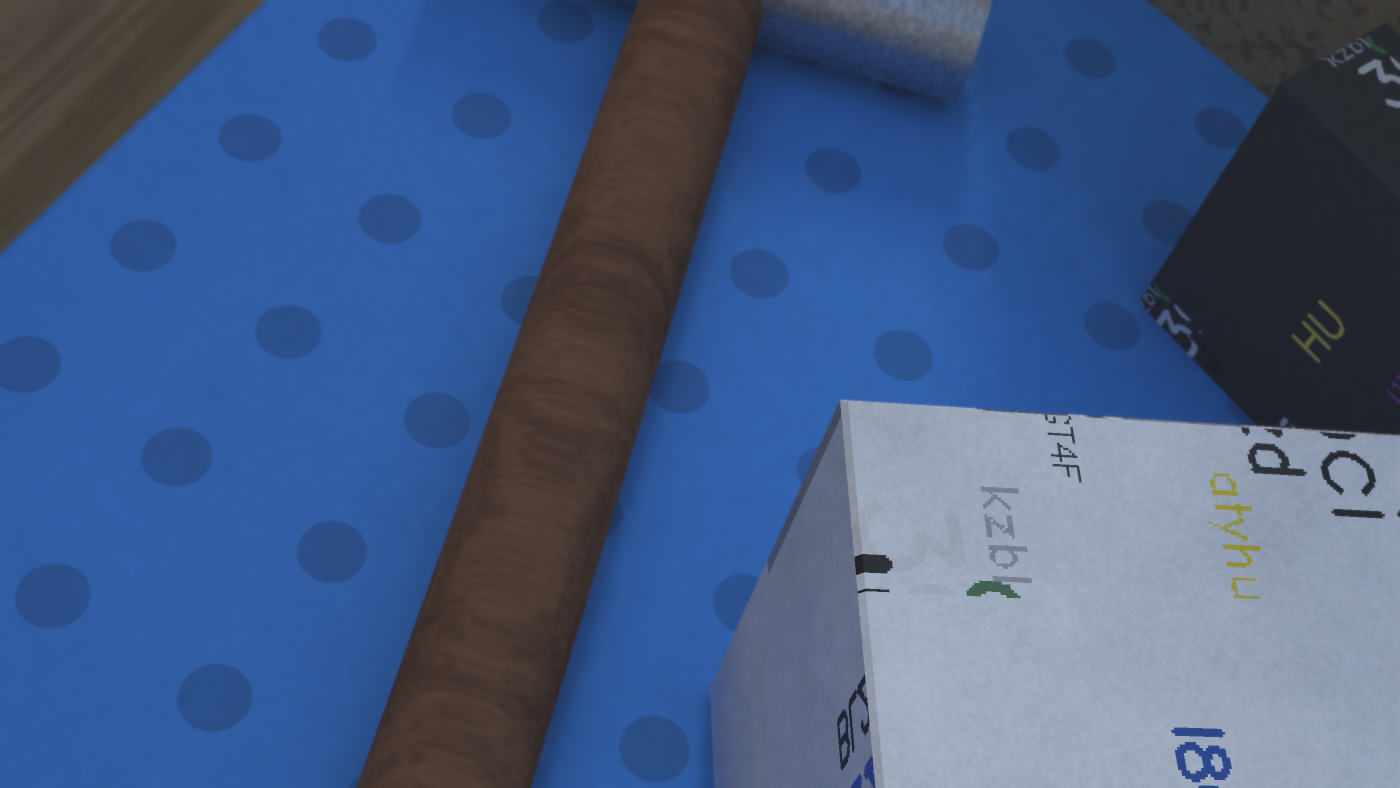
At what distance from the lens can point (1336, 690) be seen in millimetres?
236

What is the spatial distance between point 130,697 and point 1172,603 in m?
0.163

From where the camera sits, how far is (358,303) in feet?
1.153

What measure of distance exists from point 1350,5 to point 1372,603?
18.9 cm

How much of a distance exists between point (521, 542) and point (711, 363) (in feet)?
0.228

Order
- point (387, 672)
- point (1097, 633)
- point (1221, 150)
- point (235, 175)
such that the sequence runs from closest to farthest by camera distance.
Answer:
point (1097, 633) → point (387, 672) → point (235, 175) → point (1221, 150)

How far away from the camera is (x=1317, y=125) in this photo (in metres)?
0.327

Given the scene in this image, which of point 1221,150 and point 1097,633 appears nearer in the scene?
point 1097,633

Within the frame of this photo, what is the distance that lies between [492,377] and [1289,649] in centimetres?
15.9

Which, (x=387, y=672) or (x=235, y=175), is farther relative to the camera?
(x=235, y=175)

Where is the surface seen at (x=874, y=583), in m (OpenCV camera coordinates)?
(0.021, 0.023, 0.233)

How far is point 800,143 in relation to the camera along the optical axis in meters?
0.391

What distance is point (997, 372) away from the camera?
0.369m

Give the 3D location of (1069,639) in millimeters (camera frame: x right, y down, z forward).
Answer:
(45, 30, 233)

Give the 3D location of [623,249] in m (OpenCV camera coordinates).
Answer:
(-0.013, -0.025, 0.337)

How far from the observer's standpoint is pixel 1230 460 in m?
0.252

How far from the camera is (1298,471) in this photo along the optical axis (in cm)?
25.3

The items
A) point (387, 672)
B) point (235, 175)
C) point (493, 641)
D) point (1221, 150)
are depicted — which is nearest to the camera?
point (493, 641)

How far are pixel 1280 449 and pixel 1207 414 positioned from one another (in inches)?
4.74

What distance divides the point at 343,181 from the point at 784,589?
0.460ft

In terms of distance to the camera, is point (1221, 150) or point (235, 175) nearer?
point (235, 175)

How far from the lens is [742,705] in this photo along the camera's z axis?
295 millimetres

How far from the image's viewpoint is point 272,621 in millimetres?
316
